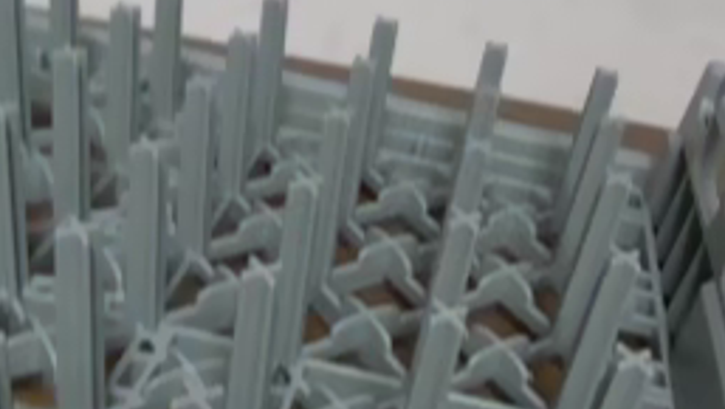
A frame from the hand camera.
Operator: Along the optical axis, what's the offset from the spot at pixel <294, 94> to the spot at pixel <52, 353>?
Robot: approximately -158 mm
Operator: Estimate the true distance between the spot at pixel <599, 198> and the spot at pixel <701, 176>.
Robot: approximately 89 mm
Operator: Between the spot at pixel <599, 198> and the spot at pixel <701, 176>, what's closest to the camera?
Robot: the spot at pixel <599, 198>
